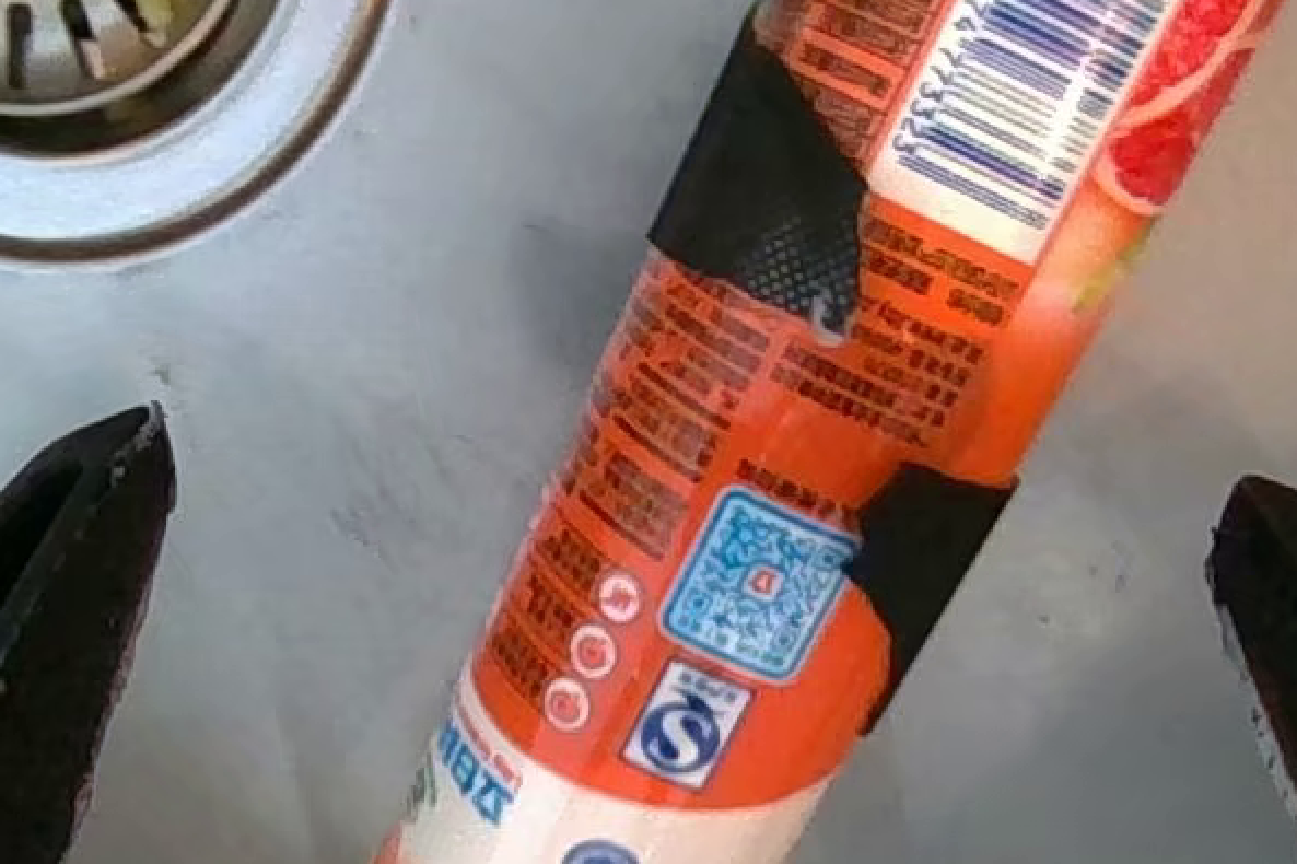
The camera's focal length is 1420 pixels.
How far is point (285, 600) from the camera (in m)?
0.233
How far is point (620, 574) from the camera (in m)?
0.171
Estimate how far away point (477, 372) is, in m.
0.218
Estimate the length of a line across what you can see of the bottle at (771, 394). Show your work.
Physical span ≈ 5.0 cm
Edges: (626, 313), (992, 519)
Apparent span = √((992 - 626)² + (519 - 313)²) = 420 px
